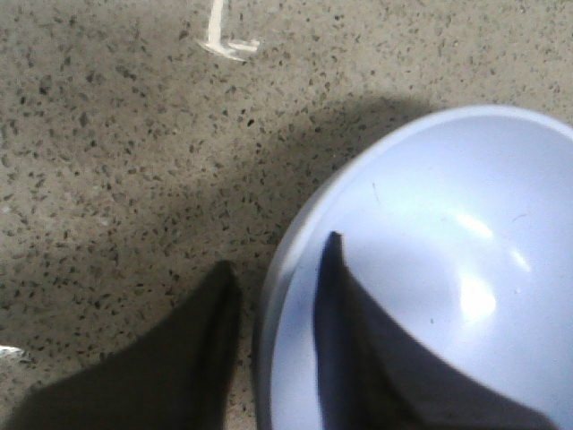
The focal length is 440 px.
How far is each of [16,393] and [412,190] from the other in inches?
5.35

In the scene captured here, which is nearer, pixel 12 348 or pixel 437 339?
pixel 12 348

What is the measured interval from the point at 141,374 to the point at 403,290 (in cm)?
11.3

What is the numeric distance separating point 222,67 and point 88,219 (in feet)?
0.213

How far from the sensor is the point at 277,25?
156 millimetres

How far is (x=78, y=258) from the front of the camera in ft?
0.436

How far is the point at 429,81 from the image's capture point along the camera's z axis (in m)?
0.178

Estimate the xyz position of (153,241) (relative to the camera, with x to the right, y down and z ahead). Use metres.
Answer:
(-0.042, 0.014, 0.140)

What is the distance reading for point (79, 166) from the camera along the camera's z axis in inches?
5.26

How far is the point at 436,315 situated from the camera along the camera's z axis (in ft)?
0.547

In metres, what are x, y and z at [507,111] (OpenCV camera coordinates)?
(0.058, -0.022, 0.117)

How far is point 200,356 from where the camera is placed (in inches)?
3.09

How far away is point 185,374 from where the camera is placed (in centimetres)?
7.0

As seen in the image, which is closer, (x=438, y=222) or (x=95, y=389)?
(x=95, y=389)

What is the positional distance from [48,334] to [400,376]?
0.348 feet

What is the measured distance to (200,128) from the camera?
14.6 centimetres

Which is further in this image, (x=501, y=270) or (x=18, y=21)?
(x=501, y=270)

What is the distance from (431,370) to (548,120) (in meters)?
0.084

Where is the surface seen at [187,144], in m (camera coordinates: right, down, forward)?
(-0.033, -0.017, 0.145)

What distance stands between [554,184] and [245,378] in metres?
0.118

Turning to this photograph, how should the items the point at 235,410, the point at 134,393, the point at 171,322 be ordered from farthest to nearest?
the point at 235,410
the point at 171,322
the point at 134,393

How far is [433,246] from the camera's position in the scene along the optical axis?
16.4 centimetres

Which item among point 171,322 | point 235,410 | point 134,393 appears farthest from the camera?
point 235,410
